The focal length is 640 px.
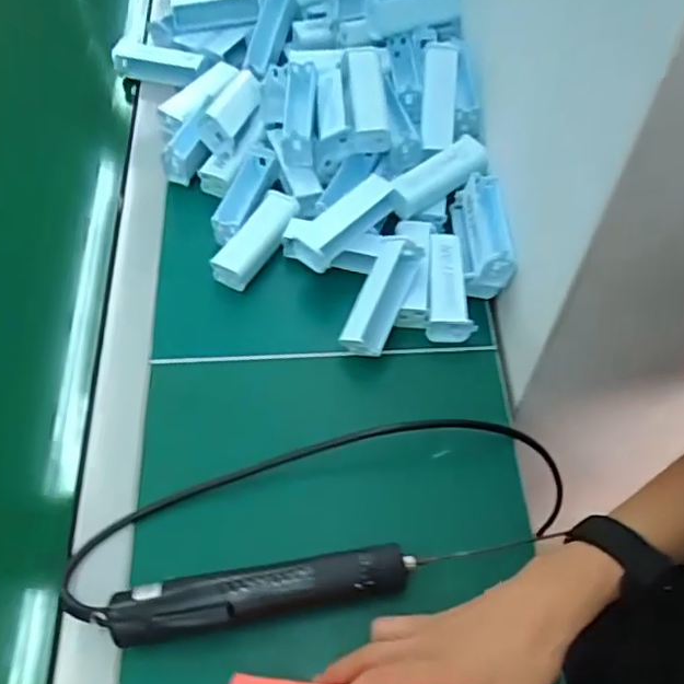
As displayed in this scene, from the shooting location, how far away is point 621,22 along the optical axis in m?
0.359

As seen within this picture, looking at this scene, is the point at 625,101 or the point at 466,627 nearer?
the point at 466,627

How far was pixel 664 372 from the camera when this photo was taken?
50.2 cm

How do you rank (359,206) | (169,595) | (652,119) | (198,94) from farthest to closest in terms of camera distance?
(198,94), (359,206), (169,595), (652,119)

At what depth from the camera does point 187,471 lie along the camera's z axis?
1.833 ft

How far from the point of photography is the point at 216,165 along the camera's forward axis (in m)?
0.666

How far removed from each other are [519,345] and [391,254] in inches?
6.62

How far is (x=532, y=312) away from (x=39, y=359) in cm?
93.7

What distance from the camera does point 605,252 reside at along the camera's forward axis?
0.405 meters

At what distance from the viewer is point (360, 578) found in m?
0.409

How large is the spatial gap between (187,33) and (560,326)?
0.580 metres

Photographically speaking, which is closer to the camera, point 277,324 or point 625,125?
point 625,125

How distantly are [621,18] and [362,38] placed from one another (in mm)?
420

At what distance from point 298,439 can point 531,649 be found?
285 mm

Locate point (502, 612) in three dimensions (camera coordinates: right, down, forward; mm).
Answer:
(98, 163, 363)

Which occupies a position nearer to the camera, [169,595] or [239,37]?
[169,595]

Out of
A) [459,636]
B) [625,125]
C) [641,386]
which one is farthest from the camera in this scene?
[641,386]

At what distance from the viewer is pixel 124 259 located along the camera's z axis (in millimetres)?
953

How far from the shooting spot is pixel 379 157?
651mm

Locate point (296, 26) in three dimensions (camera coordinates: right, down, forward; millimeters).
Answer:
(-49, -341, 781)

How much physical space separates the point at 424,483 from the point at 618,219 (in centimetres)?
23.9

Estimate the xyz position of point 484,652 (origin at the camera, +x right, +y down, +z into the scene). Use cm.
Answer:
(8.3, 17.9, 34.4)

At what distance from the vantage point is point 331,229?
61.6cm
